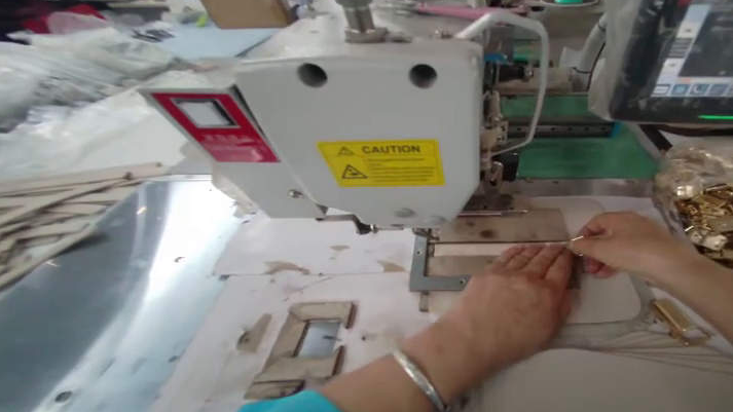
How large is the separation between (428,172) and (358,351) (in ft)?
0.697

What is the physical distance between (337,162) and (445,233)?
19.8cm

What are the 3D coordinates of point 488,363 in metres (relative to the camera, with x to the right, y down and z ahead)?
(0.079, 0.140, 0.206)

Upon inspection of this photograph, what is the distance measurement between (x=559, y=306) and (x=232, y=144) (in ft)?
0.873

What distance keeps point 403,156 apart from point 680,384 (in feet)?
0.934

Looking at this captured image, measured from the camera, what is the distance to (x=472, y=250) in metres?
0.329

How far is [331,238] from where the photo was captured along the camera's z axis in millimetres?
391

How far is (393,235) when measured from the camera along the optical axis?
1.227ft

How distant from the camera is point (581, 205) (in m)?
0.342

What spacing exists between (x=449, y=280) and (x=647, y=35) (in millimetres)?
310

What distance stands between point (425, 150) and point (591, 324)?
247 millimetres

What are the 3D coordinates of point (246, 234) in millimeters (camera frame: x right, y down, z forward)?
(-122, 43, 424)

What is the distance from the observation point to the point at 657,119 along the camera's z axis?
22.2 cm

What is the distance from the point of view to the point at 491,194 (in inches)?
14.91

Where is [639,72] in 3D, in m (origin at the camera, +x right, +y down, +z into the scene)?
(0.205, -0.139, 0.201)

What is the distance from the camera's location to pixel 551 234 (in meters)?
0.315

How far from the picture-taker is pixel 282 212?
0.261 m

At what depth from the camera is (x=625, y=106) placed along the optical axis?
0.736 feet
